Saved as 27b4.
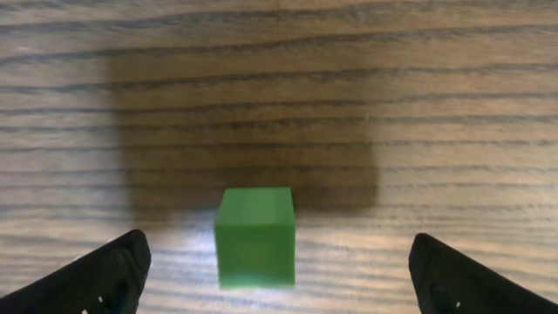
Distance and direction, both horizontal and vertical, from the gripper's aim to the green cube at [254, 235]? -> Shift 0.3 inches left and 0.3 inches up.
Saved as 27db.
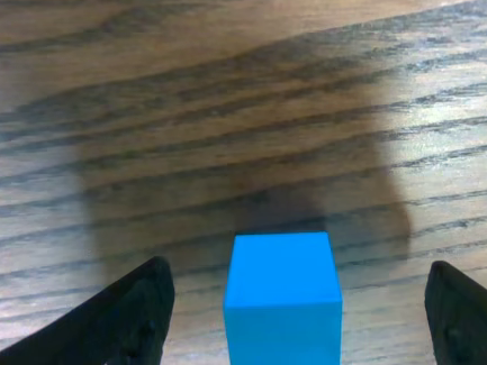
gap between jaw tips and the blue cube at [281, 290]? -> 1.0 inches from the fingertips.
